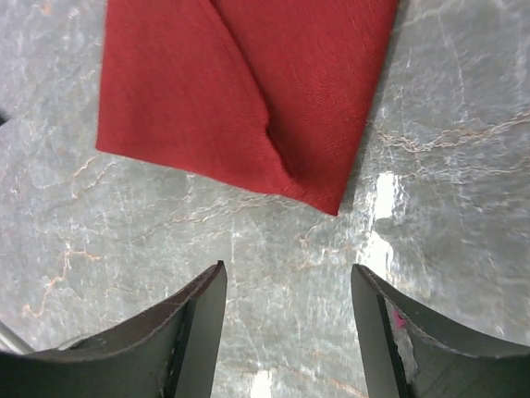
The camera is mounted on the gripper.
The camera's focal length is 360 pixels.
Operator: How much farther forward along the gripper's pointing direction is the red cloth at (246, 94) than the fingertips?
1) 57.4 centimetres 2) 6.2 centimetres 3) 13.1 centimetres 4) 27.4 centimetres
Robot: 3)
Operator: Do we move right or left to line up with the red cloth at (246, 94)?
1) left 2) right
Robot: 1)
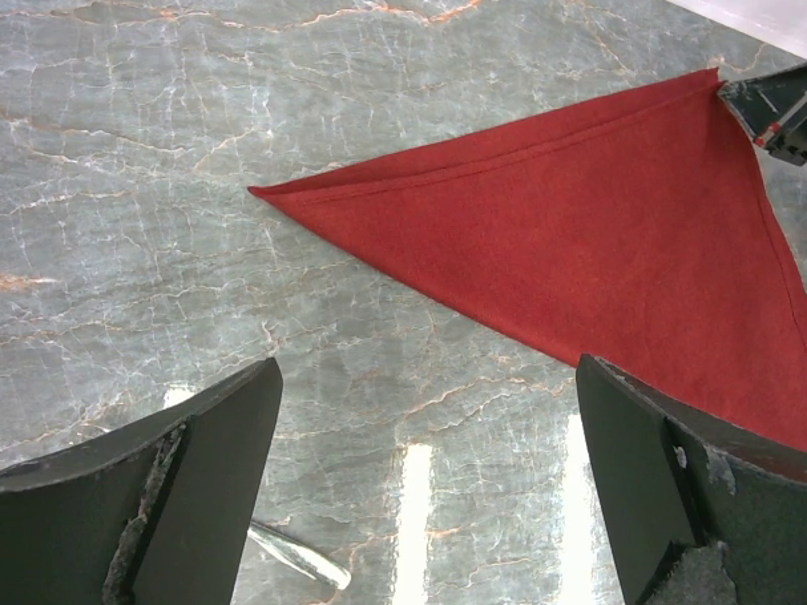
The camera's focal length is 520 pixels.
Operator: How much farther forward along the gripper's pointing direction is the red cloth at (604, 226) than the fingertips?
1) 17.4 centimetres 2) 26.7 centimetres
Robot: 2)
Operator: Do we move right or left to line up with the red cloth at (604, 226)?
1) right 2) left
Robot: 1)
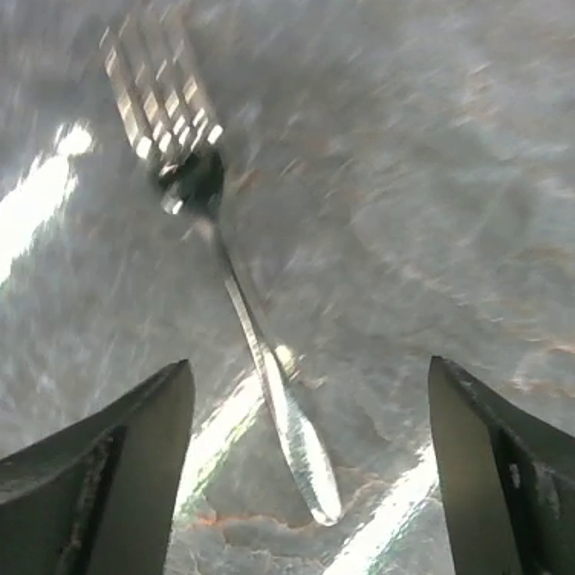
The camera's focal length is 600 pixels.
Operator: How much farther forward along the gripper's pointing direction is the fork at (173, 127) than the fingertips?
1) 8.8 centimetres 2) 17.3 centimetres
Robot: 1)
Operator: Do we move right or left to line up with the fork at (173, 127)?
1) right 2) left
Robot: 2)
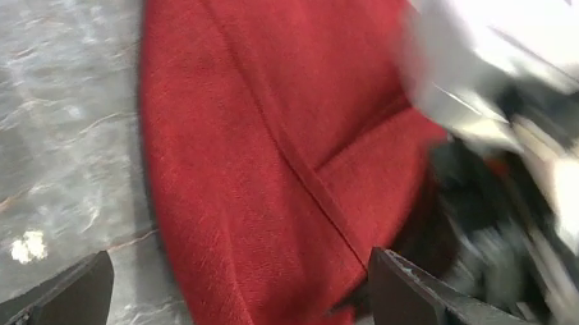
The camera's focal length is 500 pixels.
Operator: How much farther forward along the gripper's pointing direction is the red cloth at (284, 136) than the fingertips?
1) 11.3 centimetres 2) 5.7 centimetres
Robot: 1)
Operator: Do we move right or left to line up with the red cloth at (284, 136)?
1) left 2) right
Robot: 2)
